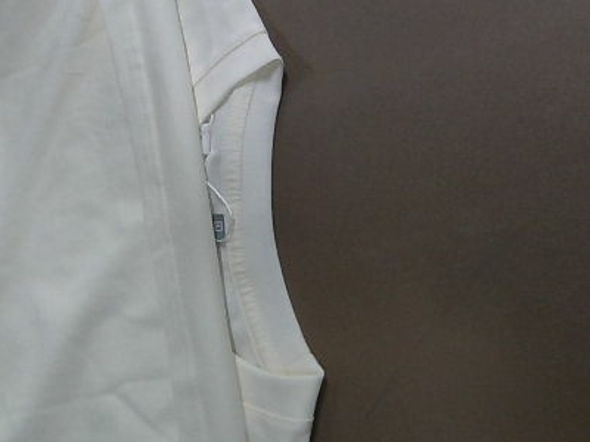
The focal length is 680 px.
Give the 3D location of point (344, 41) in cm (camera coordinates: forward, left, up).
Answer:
(34.4, -2.5, 9.2)

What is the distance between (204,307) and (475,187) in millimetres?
152

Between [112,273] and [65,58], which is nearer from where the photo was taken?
[112,273]

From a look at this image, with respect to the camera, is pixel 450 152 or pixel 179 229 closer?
pixel 450 152

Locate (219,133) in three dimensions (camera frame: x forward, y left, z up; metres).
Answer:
(0.368, 0.041, 0.048)

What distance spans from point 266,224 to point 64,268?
0.440ft

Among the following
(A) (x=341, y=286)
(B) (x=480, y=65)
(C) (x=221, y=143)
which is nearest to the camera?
(B) (x=480, y=65)

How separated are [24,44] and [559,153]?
33.0 centimetres

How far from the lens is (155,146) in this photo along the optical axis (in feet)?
1.25

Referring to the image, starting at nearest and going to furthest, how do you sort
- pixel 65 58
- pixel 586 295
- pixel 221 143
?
pixel 586 295, pixel 221 143, pixel 65 58

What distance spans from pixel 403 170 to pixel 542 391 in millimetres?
115

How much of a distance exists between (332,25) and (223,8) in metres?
0.07

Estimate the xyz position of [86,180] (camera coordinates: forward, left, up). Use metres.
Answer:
(0.401, 0.124, 0.024)

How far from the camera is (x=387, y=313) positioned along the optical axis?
328 millimetres

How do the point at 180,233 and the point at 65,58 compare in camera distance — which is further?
the point at 65,58

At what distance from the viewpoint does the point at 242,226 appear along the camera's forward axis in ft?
1.17

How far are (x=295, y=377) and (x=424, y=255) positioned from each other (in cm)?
8.9

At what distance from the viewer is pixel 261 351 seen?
0.35m

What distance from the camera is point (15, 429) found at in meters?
0.41

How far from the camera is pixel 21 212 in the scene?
0.42 metres

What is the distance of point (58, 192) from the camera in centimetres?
40.9

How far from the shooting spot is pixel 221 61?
36.9 centimetres

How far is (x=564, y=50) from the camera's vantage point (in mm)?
301
